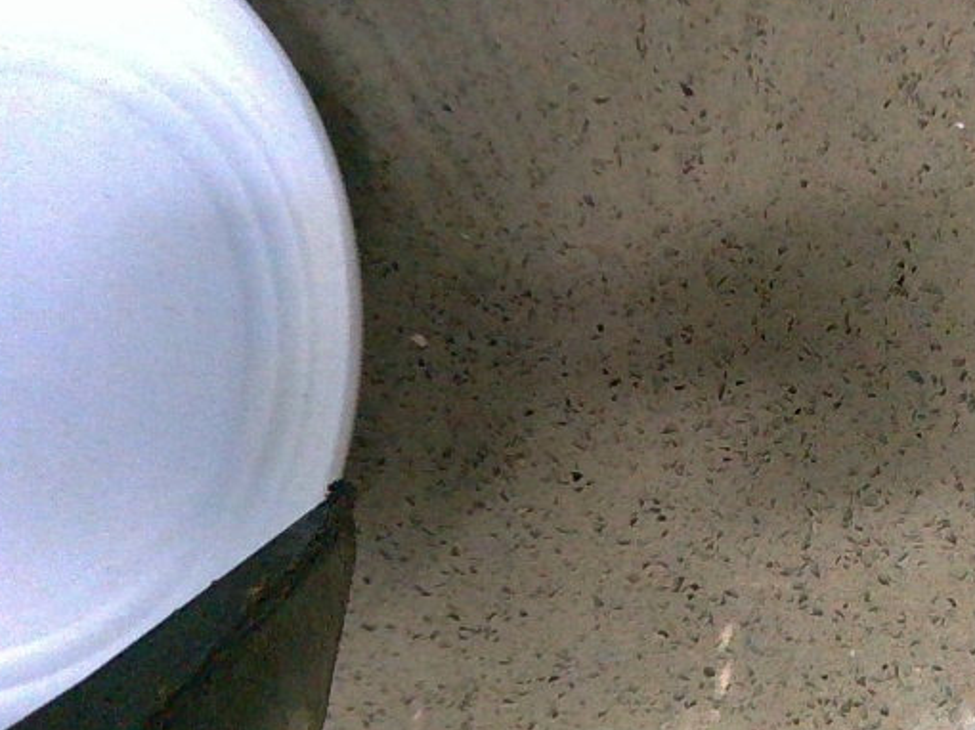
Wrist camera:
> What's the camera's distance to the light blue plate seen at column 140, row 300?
175 millimeters.
